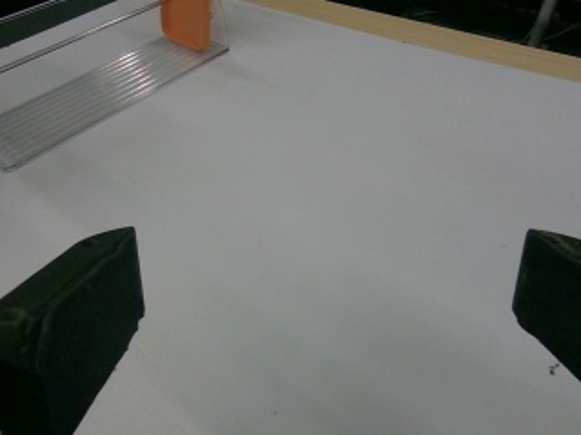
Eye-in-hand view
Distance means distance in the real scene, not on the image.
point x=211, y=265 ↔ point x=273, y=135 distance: 13.2cm
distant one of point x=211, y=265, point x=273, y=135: point x=273, y=135
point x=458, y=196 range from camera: 26.5cm
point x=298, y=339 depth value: 20.9cm
